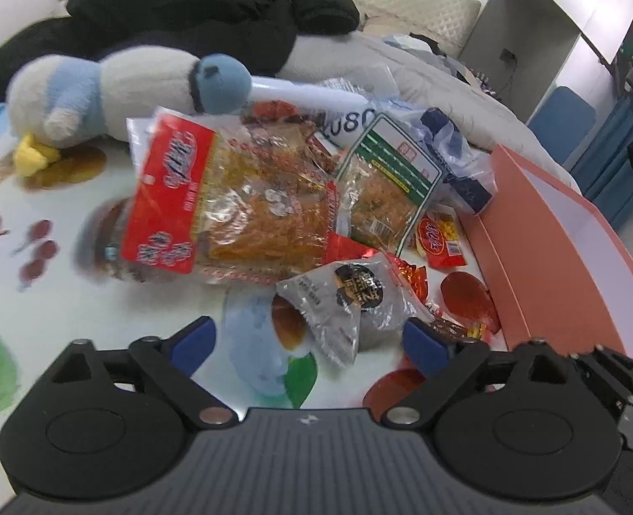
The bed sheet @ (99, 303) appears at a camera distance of 7.1 in.
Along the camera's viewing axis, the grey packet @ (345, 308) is 8.4 in out.
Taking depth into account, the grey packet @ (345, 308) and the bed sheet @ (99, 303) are 6.7 in apart.
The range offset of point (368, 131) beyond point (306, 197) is 2.2 in.
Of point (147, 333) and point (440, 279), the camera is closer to point (147, 333).
